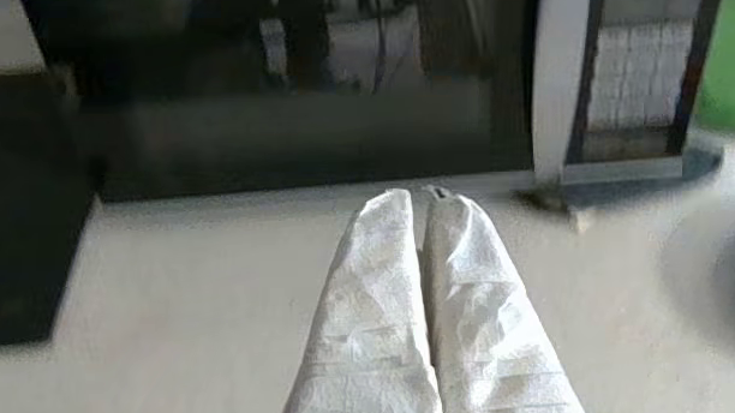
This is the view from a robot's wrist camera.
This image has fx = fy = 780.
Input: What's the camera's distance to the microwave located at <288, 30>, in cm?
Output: Approximately 56.8 cm
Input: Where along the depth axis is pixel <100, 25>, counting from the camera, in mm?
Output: Approximately 558 mm
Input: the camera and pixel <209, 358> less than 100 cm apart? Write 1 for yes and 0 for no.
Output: 1
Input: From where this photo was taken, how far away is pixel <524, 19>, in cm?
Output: Approximately 56.7 cm
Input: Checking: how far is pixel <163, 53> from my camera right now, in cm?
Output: Approximately 57.5 cm
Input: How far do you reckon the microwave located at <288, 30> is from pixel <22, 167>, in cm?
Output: Approximately 32.8 cm
